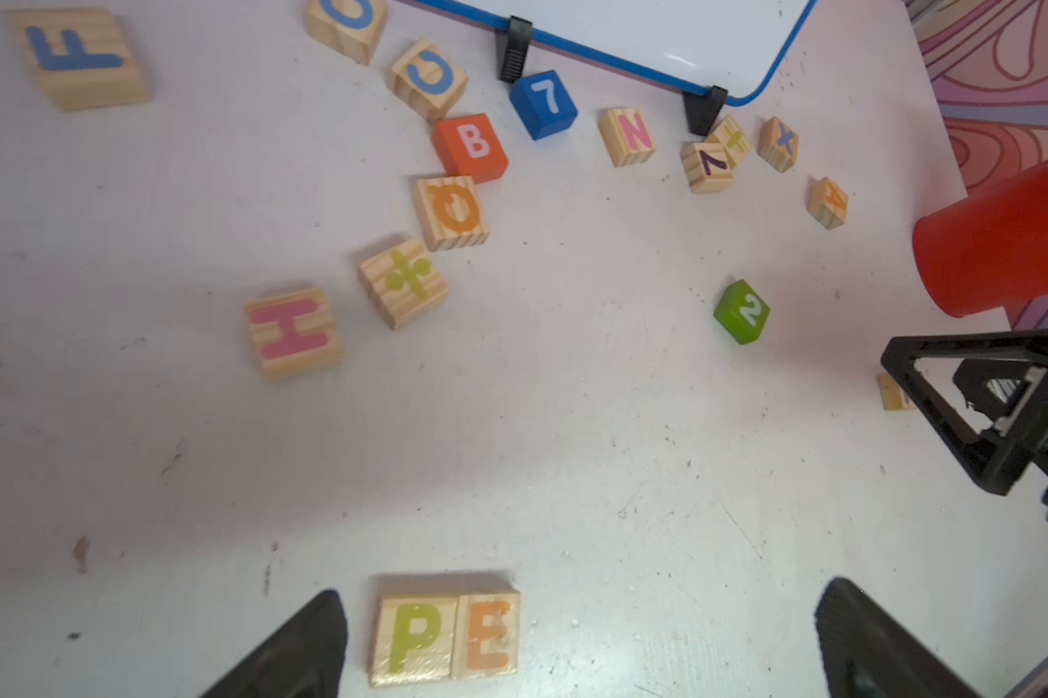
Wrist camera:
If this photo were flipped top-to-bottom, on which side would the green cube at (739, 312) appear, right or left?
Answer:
right
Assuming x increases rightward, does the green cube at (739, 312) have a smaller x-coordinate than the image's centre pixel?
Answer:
no
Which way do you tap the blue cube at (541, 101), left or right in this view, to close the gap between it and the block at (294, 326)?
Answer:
left
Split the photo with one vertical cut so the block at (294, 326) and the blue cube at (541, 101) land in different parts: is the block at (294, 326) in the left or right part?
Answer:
left
